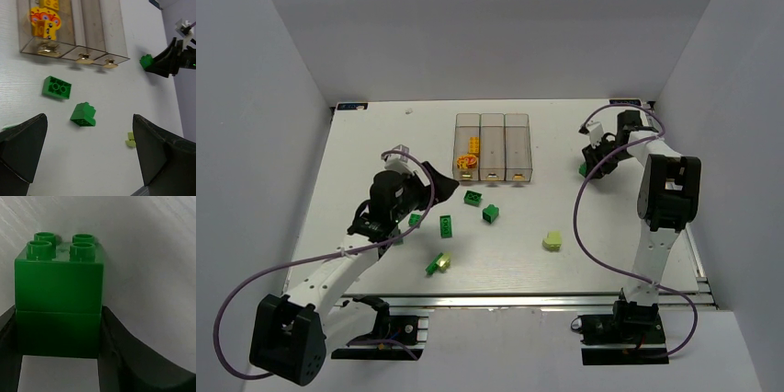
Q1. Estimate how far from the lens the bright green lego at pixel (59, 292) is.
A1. I'd estimate 116 millimetres.

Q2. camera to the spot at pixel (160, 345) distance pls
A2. It's 158 millimetres away.

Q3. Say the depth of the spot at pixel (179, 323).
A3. Around 154 millimetres.

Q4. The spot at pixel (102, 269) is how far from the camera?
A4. The spot at pixel (102, 269) sits about 114 millimetres away.

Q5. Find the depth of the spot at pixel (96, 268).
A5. About 114 millimetres.

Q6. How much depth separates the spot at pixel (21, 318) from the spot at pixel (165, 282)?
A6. It's 27 millimetres farther away.

